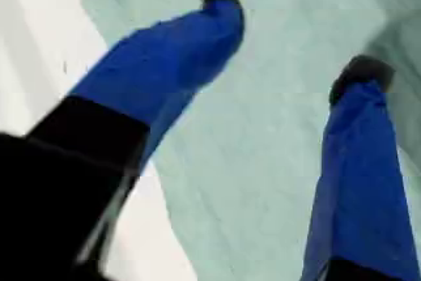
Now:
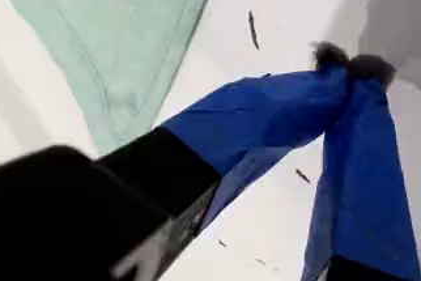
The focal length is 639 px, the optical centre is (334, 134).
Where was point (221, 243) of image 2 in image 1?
out of view
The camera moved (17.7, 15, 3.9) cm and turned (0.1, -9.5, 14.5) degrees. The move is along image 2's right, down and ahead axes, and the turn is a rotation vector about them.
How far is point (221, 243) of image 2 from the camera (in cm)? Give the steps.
Same point in image 1: out of view, so can't triangulate
Depth by eye ≈ 26.9 cm
